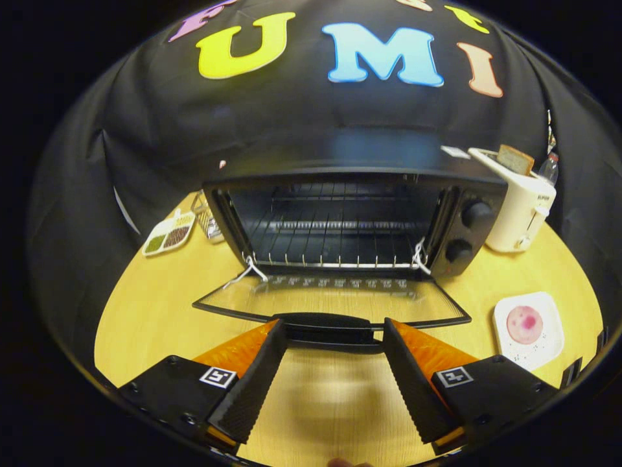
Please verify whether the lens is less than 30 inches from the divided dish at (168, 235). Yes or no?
yes
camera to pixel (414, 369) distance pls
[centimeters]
6.7 centimeters
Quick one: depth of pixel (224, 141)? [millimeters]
541 millimeters
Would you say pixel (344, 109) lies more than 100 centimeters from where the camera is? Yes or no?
no
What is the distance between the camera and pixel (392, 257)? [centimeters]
26.0 centimeters
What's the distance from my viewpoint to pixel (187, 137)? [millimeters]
514 millimeters
